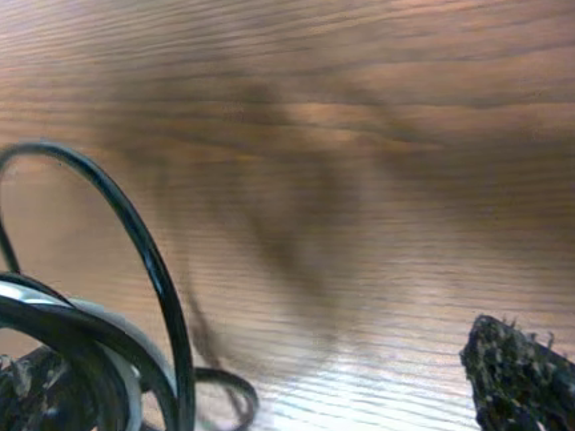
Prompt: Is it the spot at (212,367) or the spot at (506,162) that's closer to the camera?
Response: The spot at (506,162).

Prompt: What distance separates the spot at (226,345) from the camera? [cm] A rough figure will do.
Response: Approx. 24 cm.

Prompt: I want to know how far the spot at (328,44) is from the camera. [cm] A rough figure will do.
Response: Approx. 26 cm.

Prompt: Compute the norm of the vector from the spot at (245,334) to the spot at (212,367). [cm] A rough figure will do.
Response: Approx. 3 cm.

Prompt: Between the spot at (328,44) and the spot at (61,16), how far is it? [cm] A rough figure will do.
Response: Approx. 26 cm.

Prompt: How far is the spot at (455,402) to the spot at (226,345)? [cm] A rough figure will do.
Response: Approx. 12 cm.

